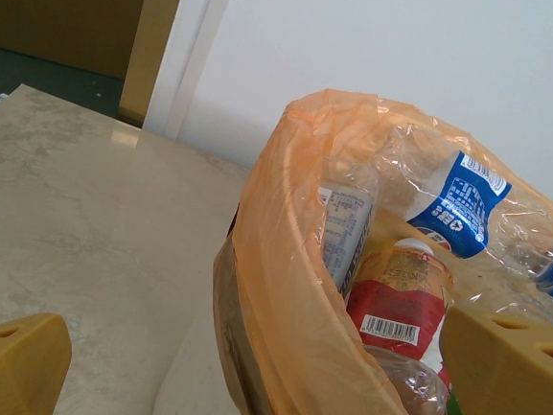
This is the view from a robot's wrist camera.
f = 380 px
How should I move, left or right, to get my gripper in line with the binned bottles at pixel [396, 298]? Reply in plain English.
Right, as far as I can tell.
how much further forward from the gripper tips to the binned bottles at pixel [396, 298]
Reply in plain English.
Still 0.078 m.
